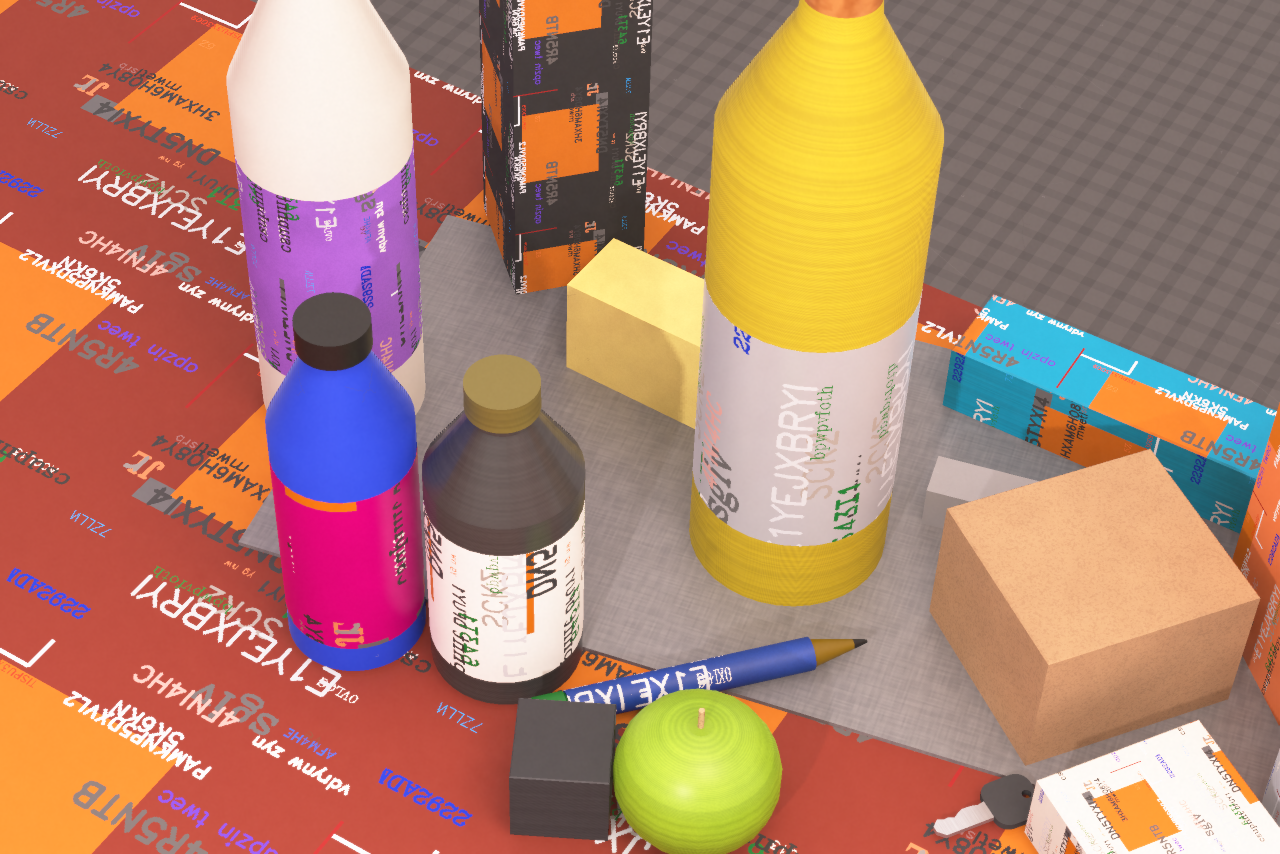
Estimate the distance between the camera and the key at (993, 807).
[A] 2089 mm
[B] 1019 mm
[C] 8794 mm
[D] 4287 mm
-> [B] 1019 mm
Estimate the distance between the camera and the box at (1090, 605).
[A] 658 mm
[B] 1009 mm
[C] 429 mm
[D] 280 mm
-> [B] 1009 mm
Estimate the distance between the camera and the point at (165, 651).
[A] 1608 mm
[B] 1070 mm
[C] 712 mm
-> [B] 1070 mm
Estimate the distance between the camera and the marker at (711, 673).
[A] 1883 mm
[B] 585 mm
[C] 1049 mm
-> [C] 1049 mm
Estimate the distance between the camera and the point at (695, 736).
[A] 969 mm
[B] 584 mm
-> [A] 969 mm
Estimate the distance between the camera and the point at (982, 560).
[A] 665 mm
[B] 431 mm
[C] 280 mm
[D] 1025 mm
-> [D] 1025 mm
what's the real distance the bottle at (504, 539) to the box at (1090, 605)
[A] 389 mm
[B] 238 mm
[C] 89 mm
[D] 146 mm
-> [B] 238 mm
